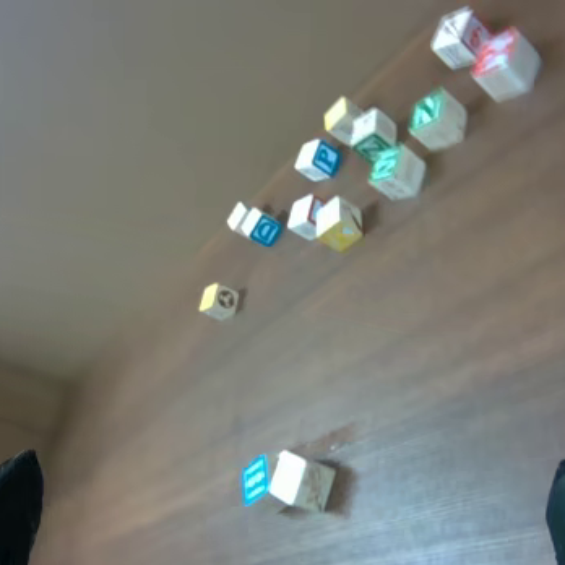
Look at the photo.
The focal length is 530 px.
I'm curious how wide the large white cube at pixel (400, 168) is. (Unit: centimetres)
It's about 4.2 centimetres across.
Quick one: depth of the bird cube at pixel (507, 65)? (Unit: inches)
The bird cube at pixel (507, 65) sits about 14.2 inches away.
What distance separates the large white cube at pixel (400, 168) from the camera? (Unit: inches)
Roughly 16.3 inches from the viewpoint.
